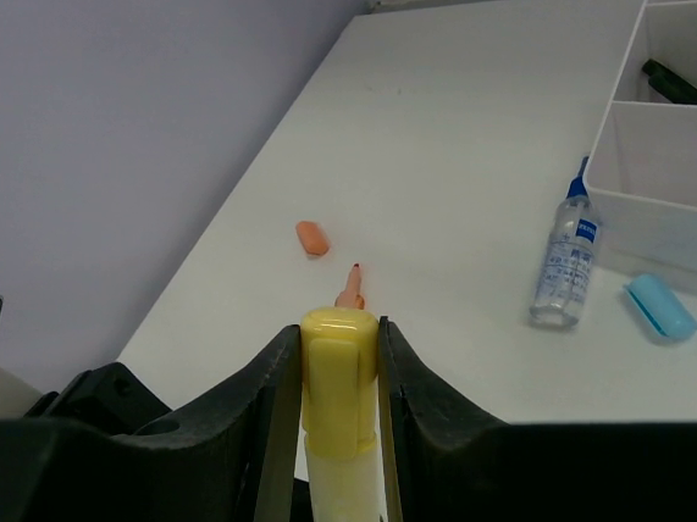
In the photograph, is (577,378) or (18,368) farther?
(18,368)

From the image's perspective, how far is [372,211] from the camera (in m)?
0.48

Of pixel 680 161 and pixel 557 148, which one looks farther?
pixel 557 148

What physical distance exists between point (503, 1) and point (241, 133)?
36.4 cm

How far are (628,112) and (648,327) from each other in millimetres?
128

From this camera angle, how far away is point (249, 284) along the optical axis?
527 millimetres

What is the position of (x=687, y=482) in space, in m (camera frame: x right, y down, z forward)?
(0.022, 0.015, 0.031)

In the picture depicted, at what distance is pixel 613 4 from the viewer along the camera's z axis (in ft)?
1.43

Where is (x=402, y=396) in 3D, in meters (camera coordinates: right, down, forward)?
(0.010, 0.025, 0.089)

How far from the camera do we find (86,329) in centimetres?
60.9

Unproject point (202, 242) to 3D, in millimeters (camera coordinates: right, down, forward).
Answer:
(-190, -24, 629)

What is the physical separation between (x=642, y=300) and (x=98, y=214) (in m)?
0.57

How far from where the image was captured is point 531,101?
432 mm

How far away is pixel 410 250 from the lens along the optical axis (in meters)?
0.42

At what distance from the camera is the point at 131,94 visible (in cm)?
56.7

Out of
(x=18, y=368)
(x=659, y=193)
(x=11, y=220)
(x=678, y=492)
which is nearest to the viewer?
(x=678, y=492)

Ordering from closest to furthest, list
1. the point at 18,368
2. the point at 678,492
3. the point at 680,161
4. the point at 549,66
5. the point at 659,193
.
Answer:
the point at 678,492 < the point at 680,161 < the point at 659,193 < the point at 549,66 < the point at 18,368

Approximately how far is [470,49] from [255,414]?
52.6cm

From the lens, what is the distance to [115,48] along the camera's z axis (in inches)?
21.37

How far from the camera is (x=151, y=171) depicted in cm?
60.7

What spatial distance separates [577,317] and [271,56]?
54.5 cm

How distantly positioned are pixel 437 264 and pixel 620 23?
0.27m

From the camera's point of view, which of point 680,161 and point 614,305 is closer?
point 680,161
